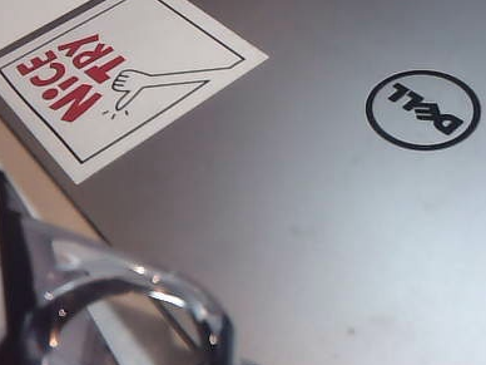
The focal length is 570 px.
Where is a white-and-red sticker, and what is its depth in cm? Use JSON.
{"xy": [94, 85], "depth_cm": 23.4}
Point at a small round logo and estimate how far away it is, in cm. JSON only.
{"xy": [417, 108], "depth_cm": 20.7}
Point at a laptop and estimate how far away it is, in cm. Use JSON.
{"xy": [367, 113], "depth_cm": 20.8}
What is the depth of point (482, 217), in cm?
17.6
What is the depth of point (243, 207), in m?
0.189
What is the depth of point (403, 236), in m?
0.175
